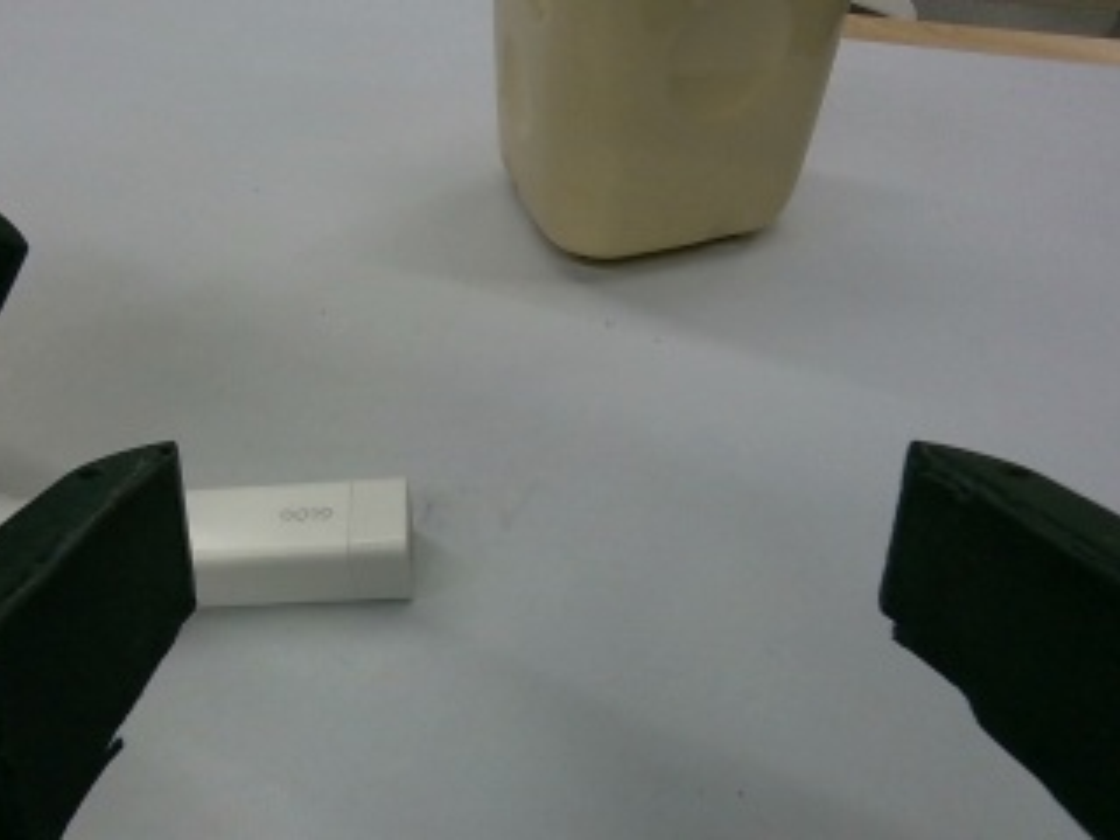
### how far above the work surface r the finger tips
0.055 m.

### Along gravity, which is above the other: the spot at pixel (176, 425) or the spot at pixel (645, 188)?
The spot at pixel (645, 188).

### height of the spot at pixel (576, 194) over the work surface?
0.027 m.

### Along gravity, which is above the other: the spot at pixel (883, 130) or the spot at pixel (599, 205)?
The spot at pixel (599, 205).

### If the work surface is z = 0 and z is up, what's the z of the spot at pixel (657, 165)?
0.036 m.

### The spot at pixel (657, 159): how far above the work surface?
0.038 m.

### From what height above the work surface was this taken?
0.141 m.

